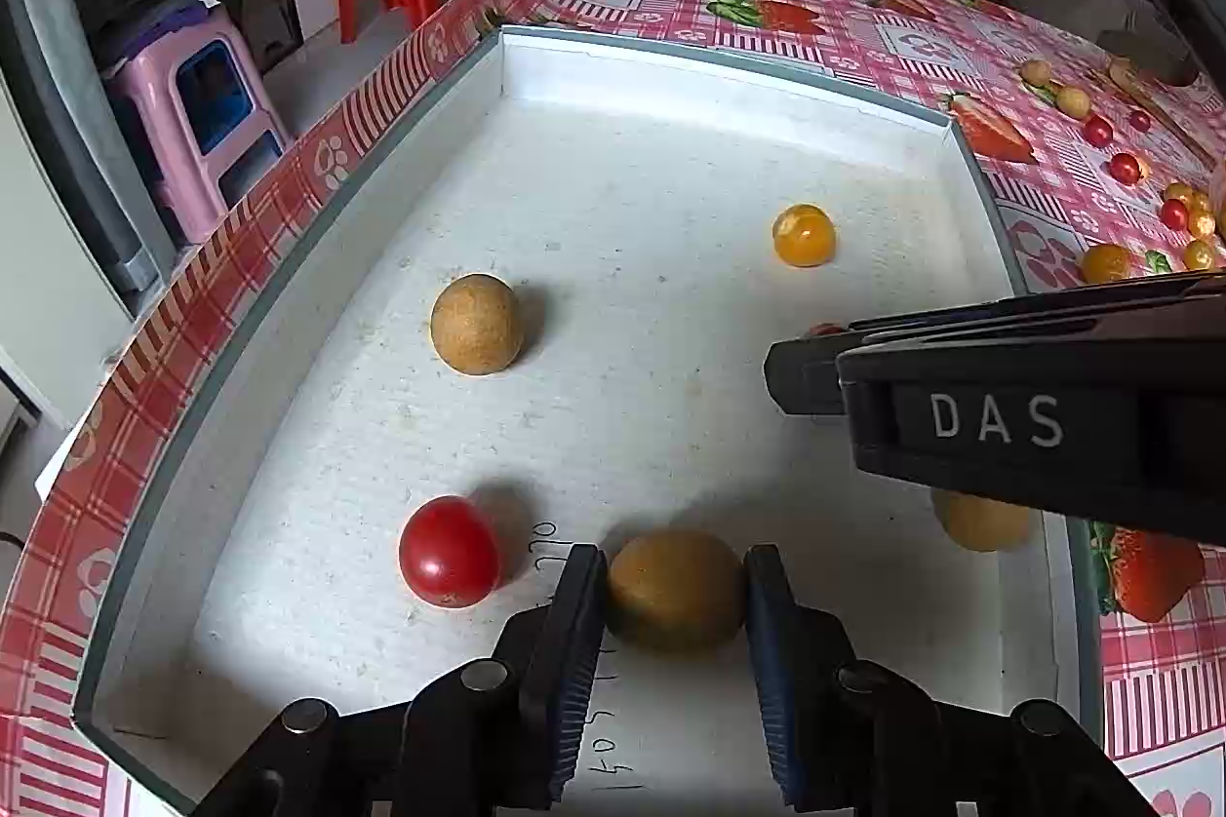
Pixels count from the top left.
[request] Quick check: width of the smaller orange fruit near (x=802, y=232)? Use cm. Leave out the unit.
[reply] 2.1
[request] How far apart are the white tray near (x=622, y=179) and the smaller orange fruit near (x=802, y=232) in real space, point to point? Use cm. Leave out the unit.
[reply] 7.3
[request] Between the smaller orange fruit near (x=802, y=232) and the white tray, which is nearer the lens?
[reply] smaller orange fruit
